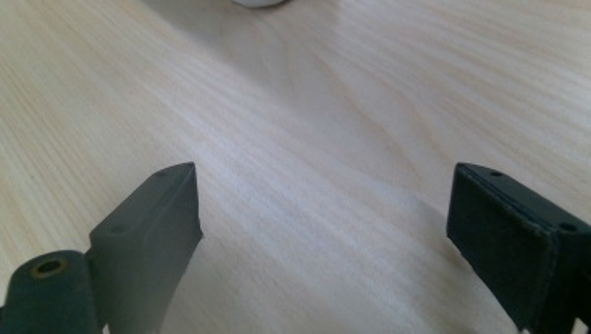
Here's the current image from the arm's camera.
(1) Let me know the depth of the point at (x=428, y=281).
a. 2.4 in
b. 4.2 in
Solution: b
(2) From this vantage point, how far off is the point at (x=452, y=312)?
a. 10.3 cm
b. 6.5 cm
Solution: a
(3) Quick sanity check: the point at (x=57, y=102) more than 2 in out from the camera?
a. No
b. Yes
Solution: b
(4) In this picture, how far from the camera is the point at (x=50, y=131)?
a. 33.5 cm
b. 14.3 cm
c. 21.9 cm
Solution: b
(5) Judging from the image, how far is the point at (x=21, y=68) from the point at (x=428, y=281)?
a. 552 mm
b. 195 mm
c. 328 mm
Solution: b
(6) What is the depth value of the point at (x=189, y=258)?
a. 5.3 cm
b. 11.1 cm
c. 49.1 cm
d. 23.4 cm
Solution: b
